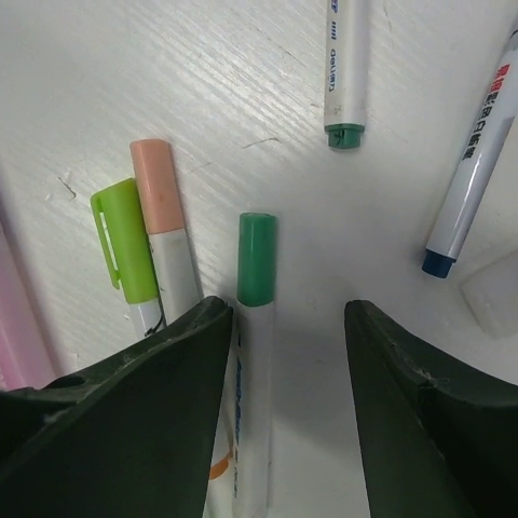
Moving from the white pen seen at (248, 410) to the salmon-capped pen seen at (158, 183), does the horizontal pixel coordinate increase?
no
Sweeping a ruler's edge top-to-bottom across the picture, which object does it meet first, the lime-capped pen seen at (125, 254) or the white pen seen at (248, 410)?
the lime-capped pen
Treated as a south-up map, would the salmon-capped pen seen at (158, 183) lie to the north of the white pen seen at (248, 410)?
no
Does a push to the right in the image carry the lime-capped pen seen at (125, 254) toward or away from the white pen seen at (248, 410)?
toward
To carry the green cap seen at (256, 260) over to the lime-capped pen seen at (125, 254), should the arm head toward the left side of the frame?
yes
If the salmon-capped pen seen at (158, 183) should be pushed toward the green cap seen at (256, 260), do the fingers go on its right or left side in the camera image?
left
